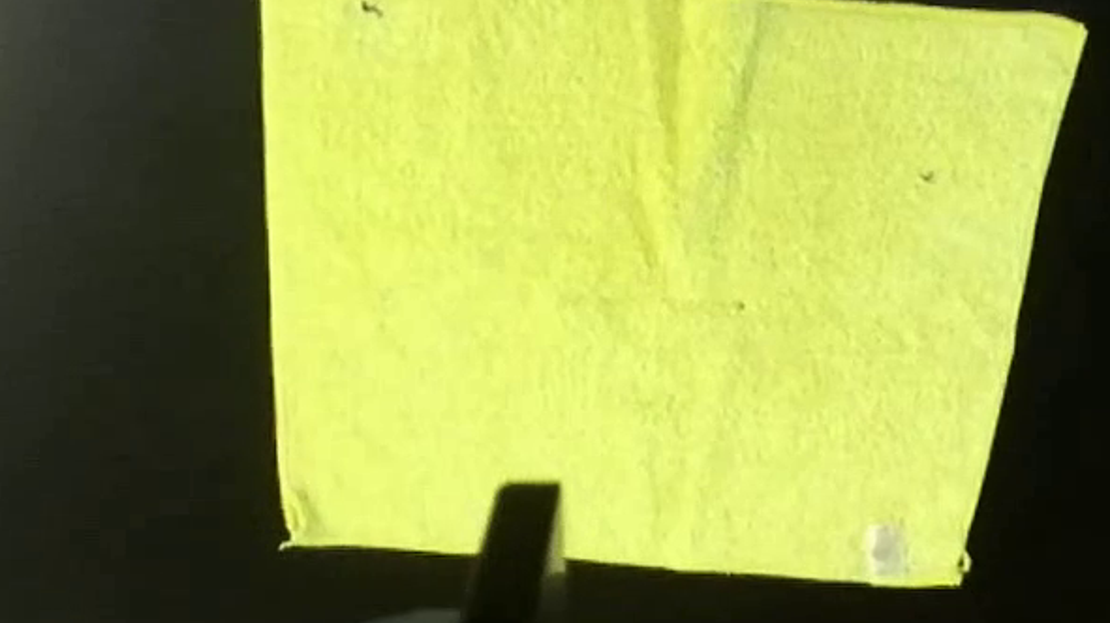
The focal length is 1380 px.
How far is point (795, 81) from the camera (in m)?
0.62
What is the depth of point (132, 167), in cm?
62.3
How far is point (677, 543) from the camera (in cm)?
74.6
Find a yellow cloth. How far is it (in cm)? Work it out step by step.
Location: (648, 190)
Endpoints: (268, 225), (1015, 324)
Apparent span = sqrt((1015 - 268)**2 + (324 - 225)**2) = 754 px
Real span ~ 36.4 cm
Distance = focal length * real span / apparent span = 1380 * 36.4 / 754 = 66.6 cm
